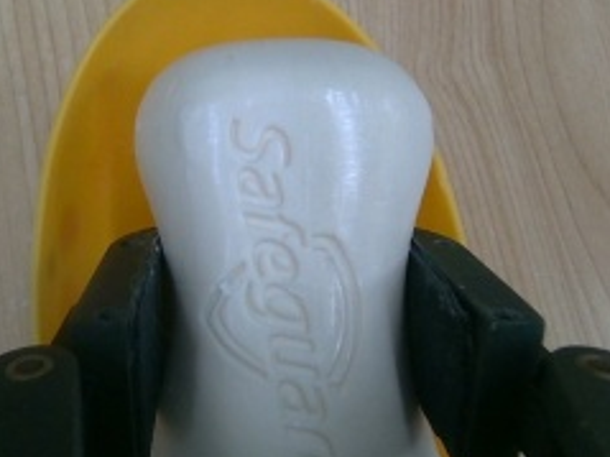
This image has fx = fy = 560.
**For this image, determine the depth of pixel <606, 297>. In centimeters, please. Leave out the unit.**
17.6

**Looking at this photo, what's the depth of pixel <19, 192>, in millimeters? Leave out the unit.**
138

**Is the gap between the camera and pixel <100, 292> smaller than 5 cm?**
no

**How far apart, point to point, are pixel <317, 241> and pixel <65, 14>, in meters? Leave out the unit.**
0.115

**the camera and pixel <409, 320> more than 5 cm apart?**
yes

